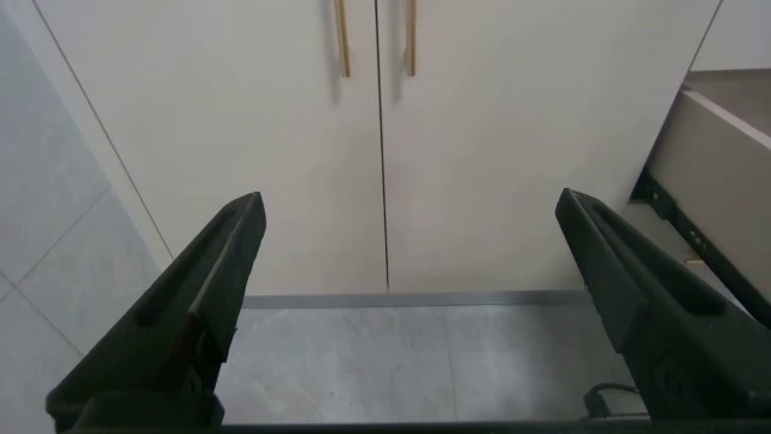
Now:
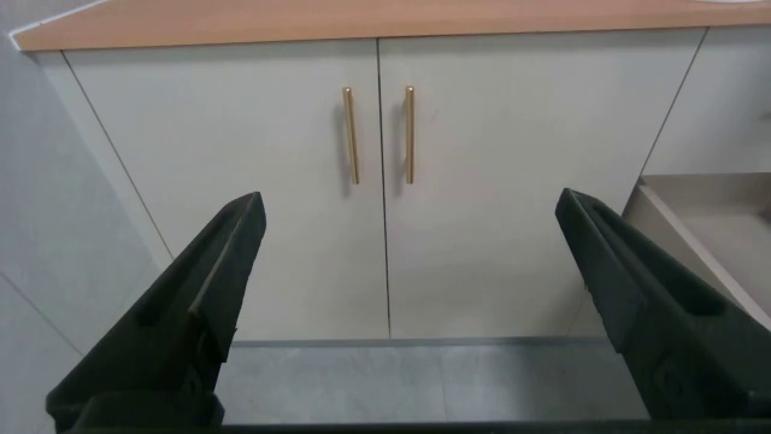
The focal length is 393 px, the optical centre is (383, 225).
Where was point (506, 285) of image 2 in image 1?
[521, 223]
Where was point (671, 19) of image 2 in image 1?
out of view
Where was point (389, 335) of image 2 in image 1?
[387, 289]
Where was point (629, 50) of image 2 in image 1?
out of view
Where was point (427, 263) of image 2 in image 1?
[430, 193]
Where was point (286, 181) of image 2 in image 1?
[263, 80]
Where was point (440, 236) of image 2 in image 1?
[446, 157]
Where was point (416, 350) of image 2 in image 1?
[417, 310]
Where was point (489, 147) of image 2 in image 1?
[506, 31]
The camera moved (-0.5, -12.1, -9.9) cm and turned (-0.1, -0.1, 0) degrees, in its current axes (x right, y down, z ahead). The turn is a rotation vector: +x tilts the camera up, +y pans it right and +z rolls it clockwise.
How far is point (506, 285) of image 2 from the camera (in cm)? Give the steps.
Same point in image 1: (521, 223)
Lens distortion: small
Corrected for the turn = (521, 223) rotated by (0.1, 0.1, 0) degrees = (522, 222)
Disparity in y = 222 - 285 = -63 px
Pixels from centre = 222 - 225 = -3 px
Depth = (focal length * move down - pixels from centre * move ahead) / disparity = (393 * (-12.1) - (-3) * (-9.9)) / (-63) = (-4755.3 - 29.7) / (-63) = -4785 / (-63) = 76.0 cm
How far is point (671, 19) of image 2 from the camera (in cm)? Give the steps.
Same point in image 1: out of view, so can't triangulate
Estimated depth ≈ 44.0 cm
